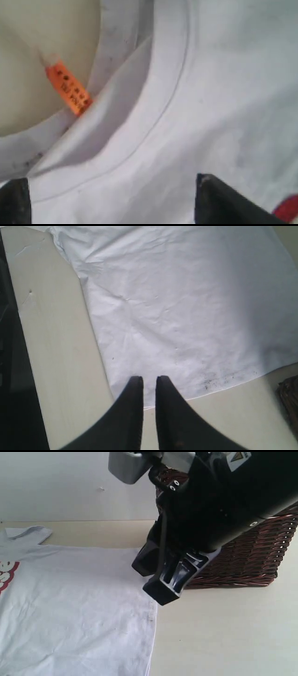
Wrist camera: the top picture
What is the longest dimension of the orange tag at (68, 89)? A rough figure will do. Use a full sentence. A ruler laid along the orange tag at (68, 89) would read about 3 cm.
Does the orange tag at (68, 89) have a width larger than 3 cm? Nope
